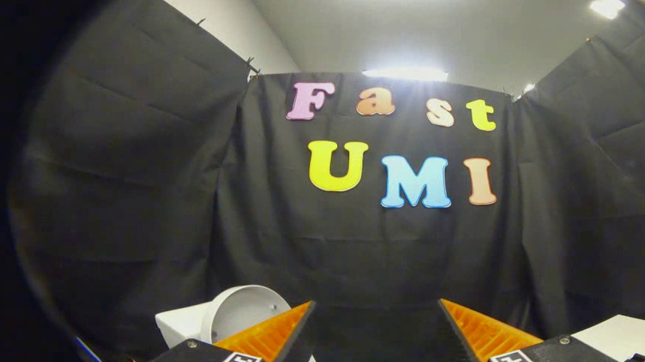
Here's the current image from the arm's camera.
the spot at pixel column 347, row 37 depth value = 2.76 meters
range to the spot at pixel column 242, row 76 = 1.66 meters
the spot at pixel column 227, row 259 vs the spot at pixel column 525, row 82 nearer camera = the spot at pixel column 227, row 259
the spot at pixel column 471, row 103 z-depth = 1.34 meters
camera range to the spot at pixel column 416, row 67 = 2.90 meters
viewer distance to the spot at pixel column 317, row 79 = 1.65 meters
